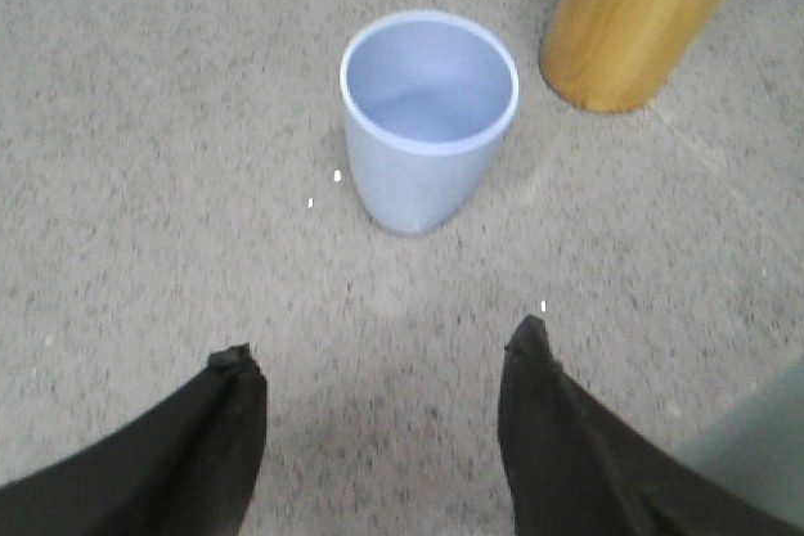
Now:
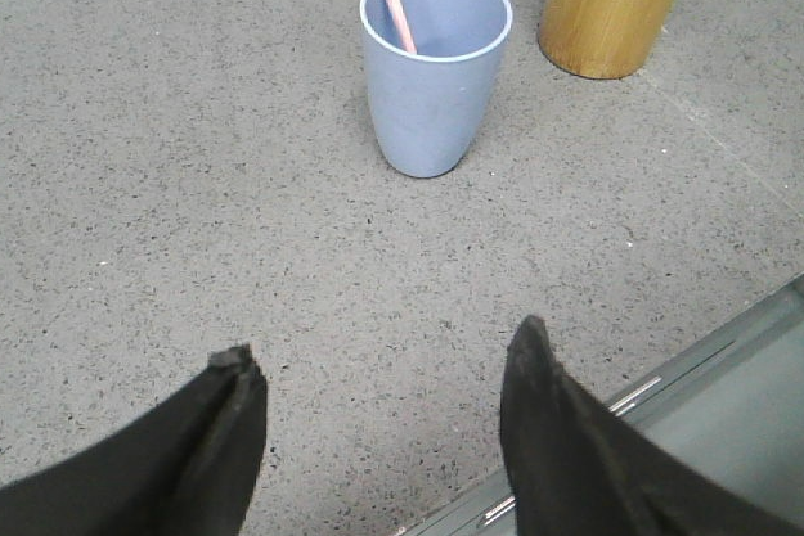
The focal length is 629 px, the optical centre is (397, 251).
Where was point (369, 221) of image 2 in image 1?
[349, 287]
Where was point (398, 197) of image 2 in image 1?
[381, 257]
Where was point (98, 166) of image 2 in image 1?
[40, 218]
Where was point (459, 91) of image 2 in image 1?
[454, 171]
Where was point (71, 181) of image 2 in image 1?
[9, 238]
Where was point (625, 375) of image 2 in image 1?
hidden
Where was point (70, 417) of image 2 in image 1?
out of view
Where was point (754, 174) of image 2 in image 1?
[770, 232]
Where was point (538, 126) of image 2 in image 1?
[537, 170]
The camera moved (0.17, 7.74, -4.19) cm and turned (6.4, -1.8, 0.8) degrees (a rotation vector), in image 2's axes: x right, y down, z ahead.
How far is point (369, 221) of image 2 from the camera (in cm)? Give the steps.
Match in image 1: (349, 287)
Lens distortion: small
Corrected for the turn = (349, 287) rotated by (-6.4, 1.8, -0.8) degrees = (369, 359)
Disparity in y = 359 − 221 = 138 px
Pixels from centre = 359 − 251 = 108 px
Depth = (focal length × move down − pixels from centre × move ahead) / disparity = (629 × 7.74 − 108 × (-4.19)) / 138 = (4868.46 − (-452.52)) / 138 = 5320.98 / 138 = 38.6 cm
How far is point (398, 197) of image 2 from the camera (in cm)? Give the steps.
Match in image 1: (381, 257)
Lens distortion: small
Corrected for the turn = (381, 257) rotated by (-6.4, 1.8, -0.8) degrees = (401, 328)
Disparity in y = 328 − 197 = 131 px
Pixels from centre = 328 − 251 = 77 px
Depth = (focal length × move down − pixels from centre × move ahead) / disparity = (629 × 7.74 − 77 × (-4.19)) / 131 = (4868.46 − (-322.63)) / 131 = 5191.09 / 131 = 39.6 cm
